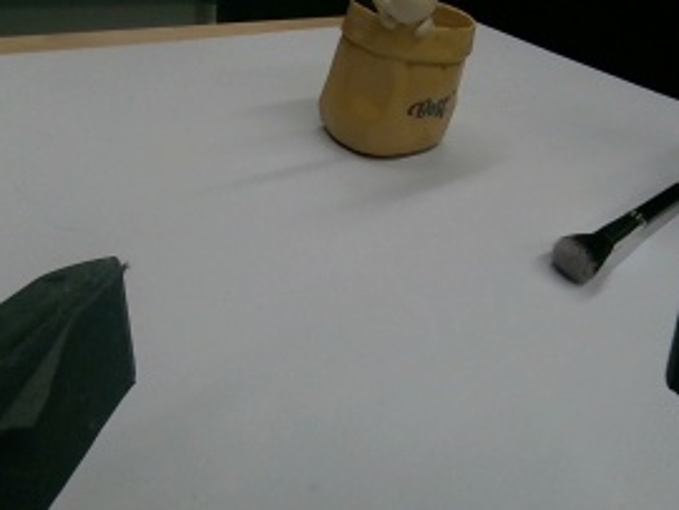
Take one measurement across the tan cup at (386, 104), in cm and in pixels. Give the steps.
Actual span ≈ 7.1 cm
Edges: (373, 154), (408, 28)
Span in the image = √((408 − 373)² + (154 − 28)²) = 131 px
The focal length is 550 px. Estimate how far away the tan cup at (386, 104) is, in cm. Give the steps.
Depth = focal length × actual span ÷ span in the image = 550 × 7.1 ÷ 131 = 29.8 cm
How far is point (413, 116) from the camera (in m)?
0.314
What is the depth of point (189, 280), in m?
0.216
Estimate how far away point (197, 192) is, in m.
0.268
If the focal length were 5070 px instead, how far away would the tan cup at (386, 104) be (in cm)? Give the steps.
Depth = focal length × actual span ÷ span in the image = 5070 × 7.1 ÷ 131 = 274.8 cm
